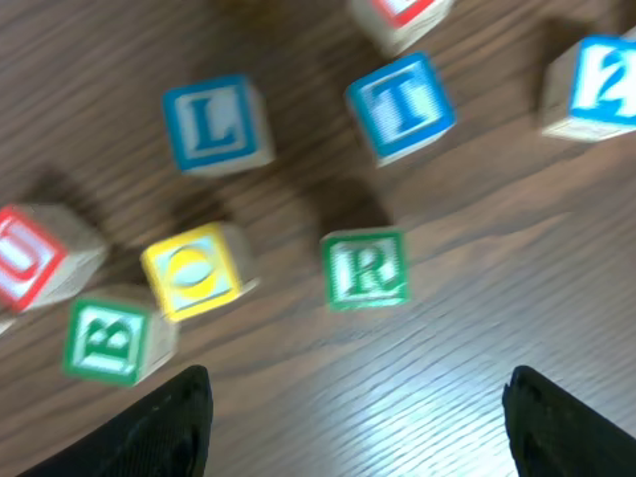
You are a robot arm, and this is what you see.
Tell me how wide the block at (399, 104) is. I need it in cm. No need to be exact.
3 cm.
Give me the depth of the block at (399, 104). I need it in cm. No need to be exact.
16 cm.
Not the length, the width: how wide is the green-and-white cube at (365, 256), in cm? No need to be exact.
3 cm.
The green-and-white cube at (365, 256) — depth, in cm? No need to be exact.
16 cm.
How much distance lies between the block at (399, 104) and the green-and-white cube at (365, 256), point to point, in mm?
57 mm.
